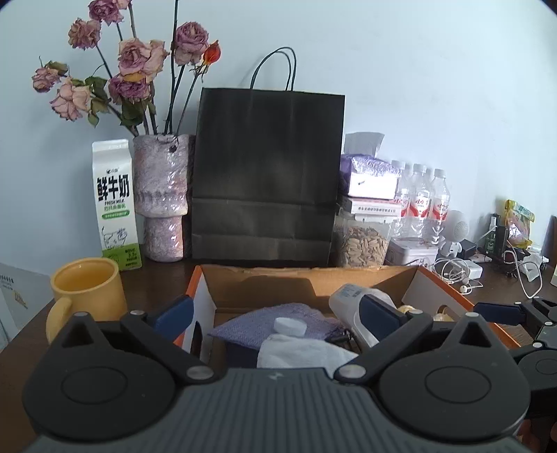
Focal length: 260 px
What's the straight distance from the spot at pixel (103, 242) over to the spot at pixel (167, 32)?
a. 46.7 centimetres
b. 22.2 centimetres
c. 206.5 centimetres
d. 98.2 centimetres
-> a
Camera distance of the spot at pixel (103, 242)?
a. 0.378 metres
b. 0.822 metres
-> a
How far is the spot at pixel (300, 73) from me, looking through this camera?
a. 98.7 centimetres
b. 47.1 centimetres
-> b
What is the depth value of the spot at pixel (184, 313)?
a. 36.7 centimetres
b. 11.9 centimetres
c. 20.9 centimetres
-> b
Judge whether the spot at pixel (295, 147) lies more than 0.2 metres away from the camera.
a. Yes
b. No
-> a
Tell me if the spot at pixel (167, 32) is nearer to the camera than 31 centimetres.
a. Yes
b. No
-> b
